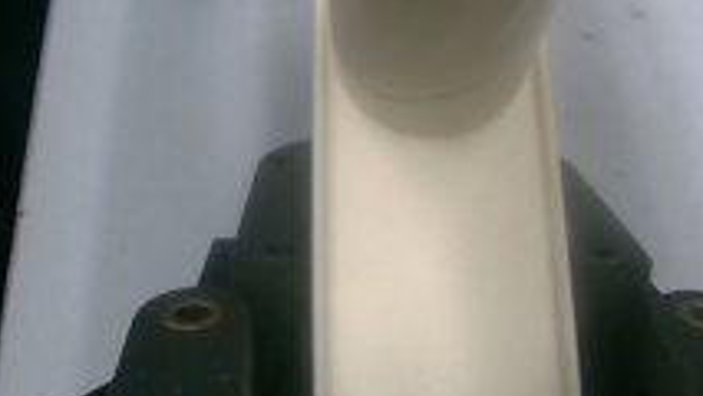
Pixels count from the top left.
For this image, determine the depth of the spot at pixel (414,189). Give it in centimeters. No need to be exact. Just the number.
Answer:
8
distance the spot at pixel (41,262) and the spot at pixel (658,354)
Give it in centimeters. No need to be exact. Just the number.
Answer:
16
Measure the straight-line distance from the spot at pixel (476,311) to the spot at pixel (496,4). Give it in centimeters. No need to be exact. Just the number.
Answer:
3
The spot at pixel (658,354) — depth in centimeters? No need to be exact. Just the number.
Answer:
7
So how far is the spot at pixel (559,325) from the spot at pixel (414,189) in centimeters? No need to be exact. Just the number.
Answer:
2
